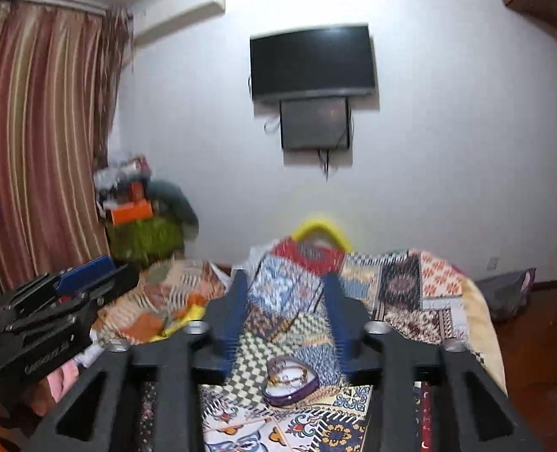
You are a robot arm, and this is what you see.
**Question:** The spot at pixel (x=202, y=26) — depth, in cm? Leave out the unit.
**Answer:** 142.3

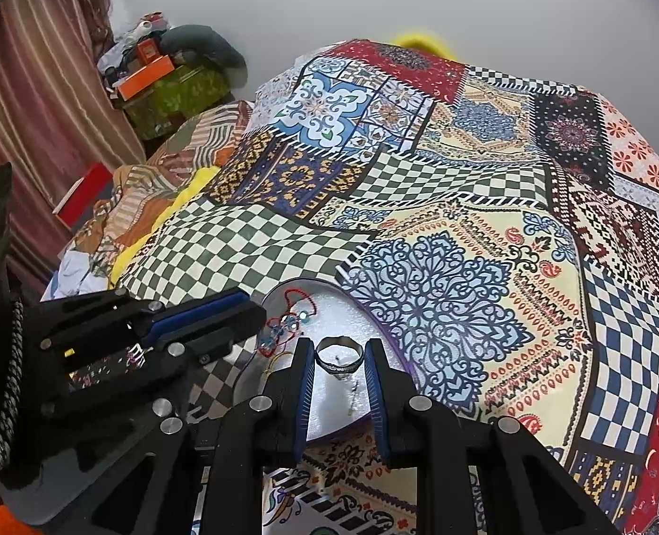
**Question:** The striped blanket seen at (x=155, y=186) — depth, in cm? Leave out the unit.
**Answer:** 72.1

